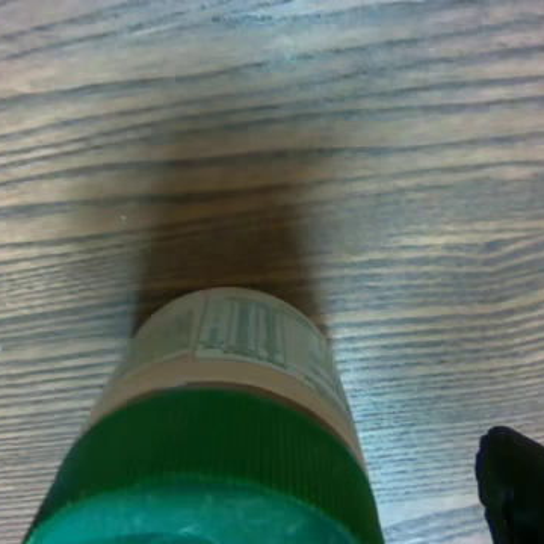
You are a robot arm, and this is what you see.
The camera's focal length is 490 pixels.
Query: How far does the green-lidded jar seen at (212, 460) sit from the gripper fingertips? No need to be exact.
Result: 2cm
